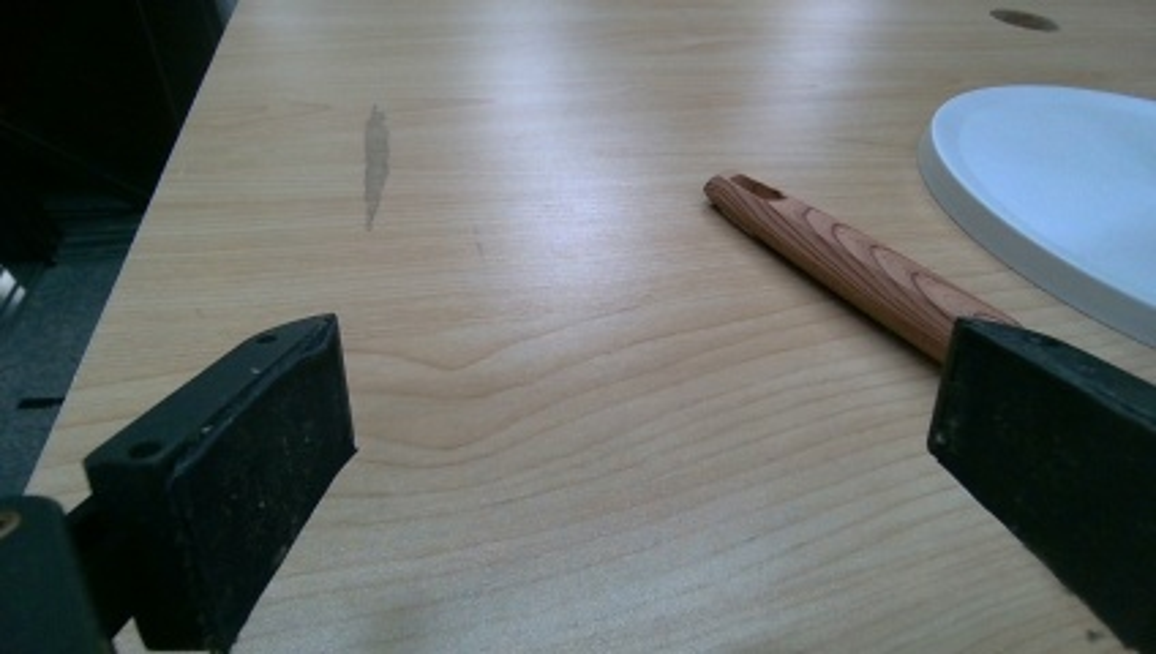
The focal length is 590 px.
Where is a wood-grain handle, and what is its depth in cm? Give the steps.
Pixel: (898, 292)
Edge pixels: (837, 294), (870, 237)
Apparent size = sqrt((870 - 837)^2 + (294 - 237)^2) = 66 px
Physical size ≈ 2.1 cm
Distance = focal length * physical size / apparent size = 590 * 2.1 / 66 = 18.8 cm
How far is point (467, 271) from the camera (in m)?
0.19
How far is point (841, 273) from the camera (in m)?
0.18
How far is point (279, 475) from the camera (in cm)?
7.2
